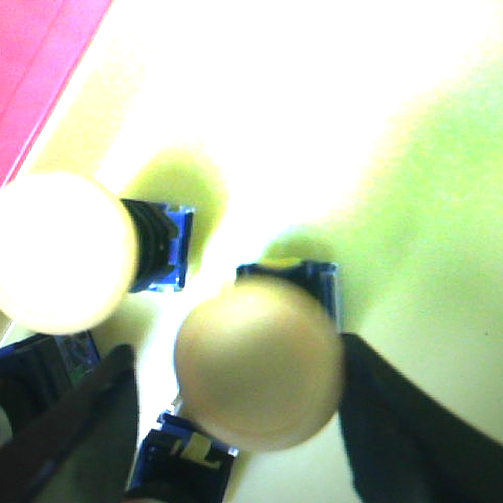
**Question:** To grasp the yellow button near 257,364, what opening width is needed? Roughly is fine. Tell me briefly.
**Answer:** Close to 35 millimeters.

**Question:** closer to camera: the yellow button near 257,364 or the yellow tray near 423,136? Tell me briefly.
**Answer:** the yellow button

